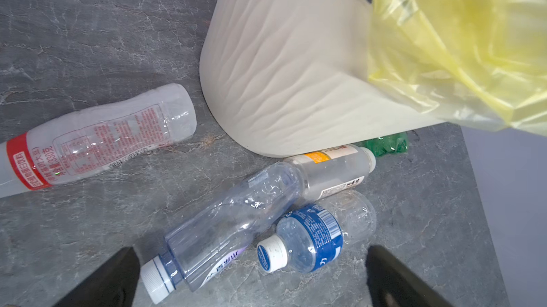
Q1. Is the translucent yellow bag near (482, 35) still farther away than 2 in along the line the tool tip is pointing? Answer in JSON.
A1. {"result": false}

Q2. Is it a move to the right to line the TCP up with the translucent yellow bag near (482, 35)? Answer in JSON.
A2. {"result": true}

